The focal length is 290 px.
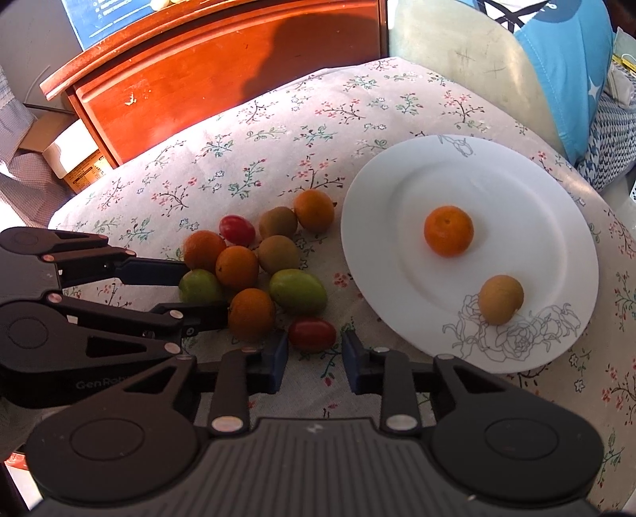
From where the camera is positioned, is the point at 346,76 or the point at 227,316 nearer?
the point at 227,316

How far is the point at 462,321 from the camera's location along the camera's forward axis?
153 millimetres

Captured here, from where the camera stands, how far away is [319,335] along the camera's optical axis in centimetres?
15.7

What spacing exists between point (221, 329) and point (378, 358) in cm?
11.3

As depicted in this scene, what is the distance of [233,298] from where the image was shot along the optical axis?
0.553 feet

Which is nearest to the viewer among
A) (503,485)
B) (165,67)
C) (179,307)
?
(503,485)

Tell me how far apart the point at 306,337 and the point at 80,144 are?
0.507 m

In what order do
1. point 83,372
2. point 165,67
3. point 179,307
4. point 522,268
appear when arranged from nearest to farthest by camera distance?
point 83,372, point 179,307, point 522,268, point 165,67

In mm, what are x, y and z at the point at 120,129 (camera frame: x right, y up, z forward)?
(-250, 179, 293)

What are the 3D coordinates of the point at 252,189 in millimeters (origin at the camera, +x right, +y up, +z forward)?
(-53, 68, 248)

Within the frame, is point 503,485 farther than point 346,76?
No

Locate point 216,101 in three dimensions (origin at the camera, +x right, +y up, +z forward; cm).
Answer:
(-12.8, 21.8, 33.0)

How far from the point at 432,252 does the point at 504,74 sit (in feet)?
0.815

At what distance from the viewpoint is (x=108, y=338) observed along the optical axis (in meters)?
0.092

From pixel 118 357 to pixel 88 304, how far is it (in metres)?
0.036

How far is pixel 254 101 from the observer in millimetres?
332

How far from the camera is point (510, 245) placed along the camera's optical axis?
0.577 feet

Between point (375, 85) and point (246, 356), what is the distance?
0.356m

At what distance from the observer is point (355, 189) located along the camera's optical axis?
0.687 ft

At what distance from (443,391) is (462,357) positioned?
0.081 m

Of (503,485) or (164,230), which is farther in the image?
(164,230)

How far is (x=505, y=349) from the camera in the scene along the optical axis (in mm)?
136

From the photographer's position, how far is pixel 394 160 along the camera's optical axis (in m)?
0.222
